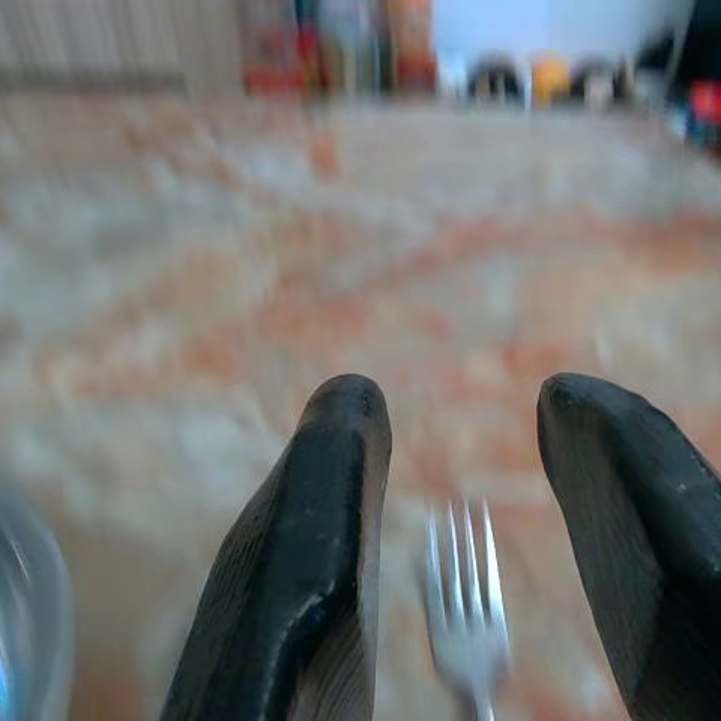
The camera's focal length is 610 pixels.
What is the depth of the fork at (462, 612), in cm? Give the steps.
True size ≈ 2.3 cm
Opposite edges: (427, 618), (503, 607)
Size in pixels = sqrt((503 - 427)^2 + (618 - 607)^2) = 77 px
Depth = focal length * true size / size in pixels = 610 * 2.3 / 77 = 18.2 cm
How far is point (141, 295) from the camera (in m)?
0.337
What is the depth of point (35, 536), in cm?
17.5
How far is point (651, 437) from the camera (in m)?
0.072
